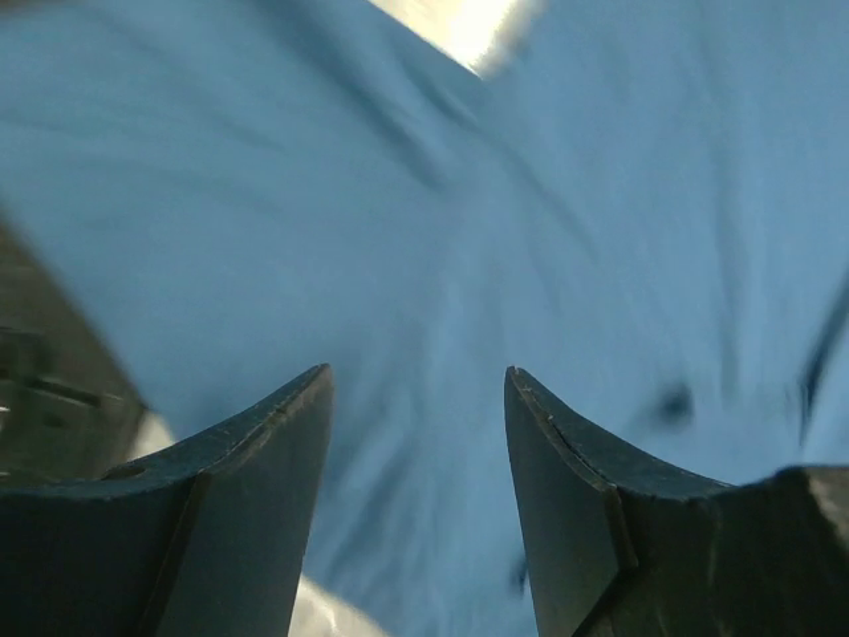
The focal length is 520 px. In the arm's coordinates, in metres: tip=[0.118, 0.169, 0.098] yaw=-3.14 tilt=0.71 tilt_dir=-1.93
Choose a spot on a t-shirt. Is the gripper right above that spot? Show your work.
T-shirt: pixel (269, 189)
Going straight down, the gripper lands at: (365, 315)
Gap right in the image ≈ -0.037 m
Gap up in the image ≈ 0.055 m
Image right, in the arm's axes = (cos(yaw), sin(yaw)) = (cos(-3.14), sin(-3.14)) = (-1.000, -0.002)
Image up, in the arm's axes = (-sin(yaw), cos(yaw)) = (0.002, -1.000)
Move = gap right × image right + gap up × image up = -0.037 × (-1.000, -0.002) + 0.055 × (0.002, -1.000) = (0.037, -0.055) m
Goal = tip + move = (0.118, 0.169) + (0.037, -0.055) = (0.155, 0.114) m
Distance to move = √(0.037² + (-0.055)²) = 0.066 m
Lined up (within 0.02 m)? 0.066 ≥ 0.02, so no
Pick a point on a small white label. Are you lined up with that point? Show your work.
Small white label: pixel (475, 32)
Going straight down, the gripper lands at: (365, 315)
Gap right in the image ≈ 0.051 m
Gap up in the image ≈ 0.121 m
Image right, in the arm's axes = (cos(yaw), sin(yaw)) = (cos(-3.14), sin(-3.14)) = (-1.000, -0.002)
Image up, in the arm's axes = (-sin(yaw), cos(yaw)) = (0.002, -1.000)
Move = gap right × image right + gap up × image up = 0.051 × (-1.000, -0.002) + 0.121 × (0.002, -1.000) = (-0.051, -0.121) m
Goal = tip + move = (0.118, 0.169) + (-0.051, -0.121) = (0.067, 0.048) m
Distance to move = √((-0.051)² + (-0.121)²) = 0.131 m
Lined up (within 0.02 m)? 0.131 ≥ 0.02, so no
